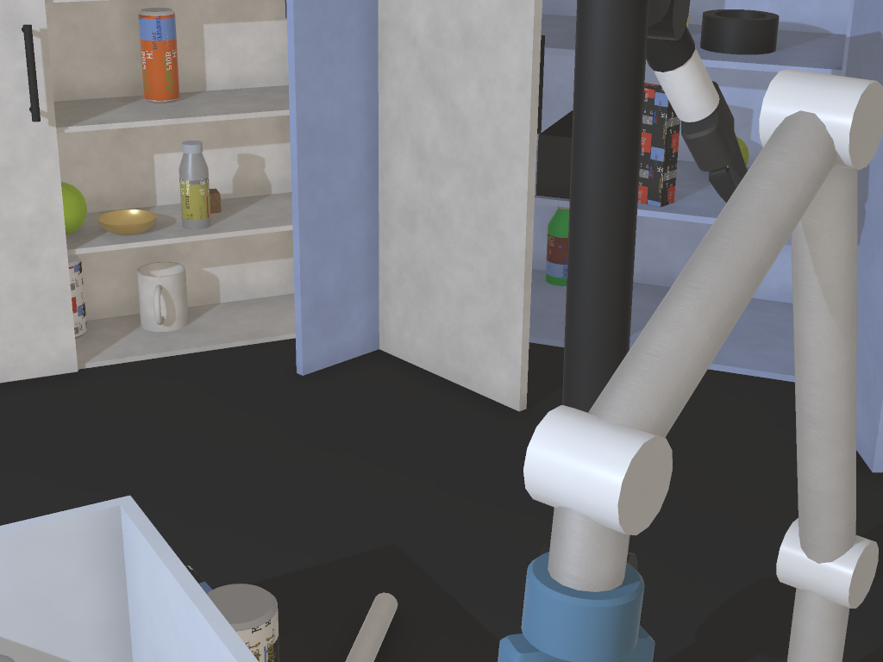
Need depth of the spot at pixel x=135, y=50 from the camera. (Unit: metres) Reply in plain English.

It's about 2.06 metres away.

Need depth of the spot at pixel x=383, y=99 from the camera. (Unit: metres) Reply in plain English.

It's about 1.94 metres away.

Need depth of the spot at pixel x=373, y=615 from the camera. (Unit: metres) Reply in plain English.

It's about 1.36 metres away.

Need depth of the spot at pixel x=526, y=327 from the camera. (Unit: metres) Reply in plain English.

It's about 1.84 metres away.

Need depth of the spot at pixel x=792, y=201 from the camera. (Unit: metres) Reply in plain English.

It's about 0.90 metres away.

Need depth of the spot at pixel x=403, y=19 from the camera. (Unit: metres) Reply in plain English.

It's about 1.87 metres away.

